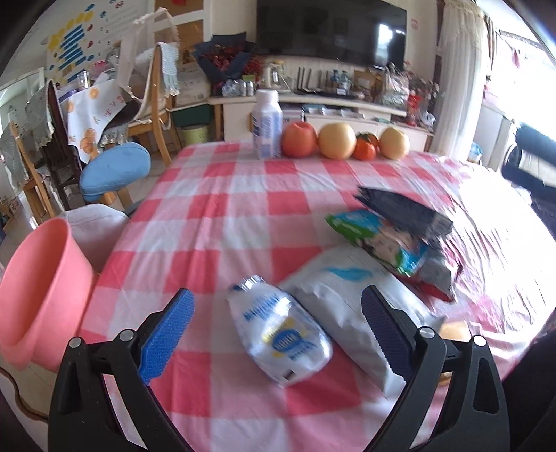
farther target (the crumpled pouch at x=281, y=330, the checked table at x=222, y=216): the checked table
extra camera distance the spot at pixel x=392, y=249 compared to the spot at pixel x=311, y=364: 2.1 in
the crumpled pouch at x=281, y=330 / the checked table at x=222, y=216 distance: 6.9 in
the spot at pixel x=273, y=292 depth (from camera): 6.8 in
